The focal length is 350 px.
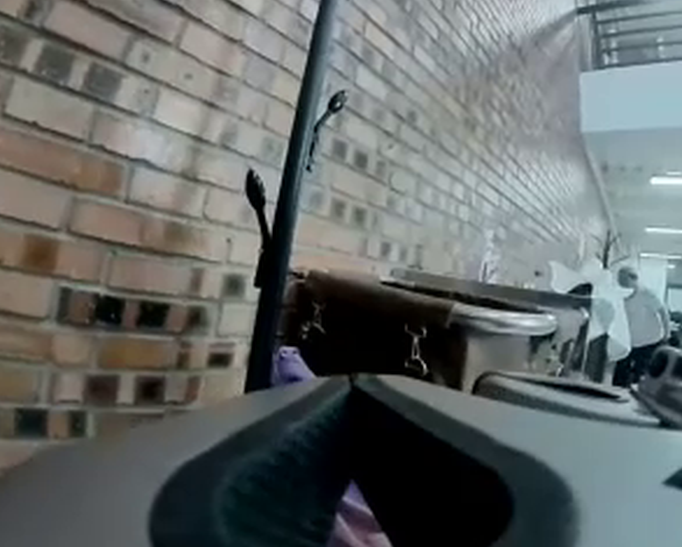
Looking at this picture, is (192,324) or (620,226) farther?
(620,226)

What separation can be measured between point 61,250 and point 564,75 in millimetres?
3094

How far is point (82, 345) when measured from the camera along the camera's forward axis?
1.456 ft

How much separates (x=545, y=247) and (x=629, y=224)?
403.9cm

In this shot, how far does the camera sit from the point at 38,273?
38.7 cm

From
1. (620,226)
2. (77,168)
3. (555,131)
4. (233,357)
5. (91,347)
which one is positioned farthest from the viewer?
(620,226)

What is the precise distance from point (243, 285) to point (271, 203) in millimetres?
152

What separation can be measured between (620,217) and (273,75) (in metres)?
5.863

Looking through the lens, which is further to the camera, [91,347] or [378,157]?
[378,157]

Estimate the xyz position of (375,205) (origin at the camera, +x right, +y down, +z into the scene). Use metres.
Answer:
(0.083, -0.158, 0.815)

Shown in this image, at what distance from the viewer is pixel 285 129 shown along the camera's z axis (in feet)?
1.988

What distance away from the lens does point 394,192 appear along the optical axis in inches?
33.78

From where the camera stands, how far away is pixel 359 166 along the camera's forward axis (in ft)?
2.478

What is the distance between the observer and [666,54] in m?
2.299

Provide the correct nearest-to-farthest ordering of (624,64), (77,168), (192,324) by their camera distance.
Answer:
(77,168), (192,324), (624,64)

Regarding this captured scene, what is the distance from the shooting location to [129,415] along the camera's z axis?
50.6 centimetres

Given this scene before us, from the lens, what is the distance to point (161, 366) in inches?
20.94

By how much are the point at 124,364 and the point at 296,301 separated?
1.063 ft

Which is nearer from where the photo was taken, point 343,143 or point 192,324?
point 192,324

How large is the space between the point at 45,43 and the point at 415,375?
25.73 inches

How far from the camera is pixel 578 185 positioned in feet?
8.774

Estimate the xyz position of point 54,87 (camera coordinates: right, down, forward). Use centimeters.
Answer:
(-38.0, -22.5, 34.4)

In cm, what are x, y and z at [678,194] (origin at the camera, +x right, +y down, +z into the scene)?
(464.2, -87.0, 360.2)
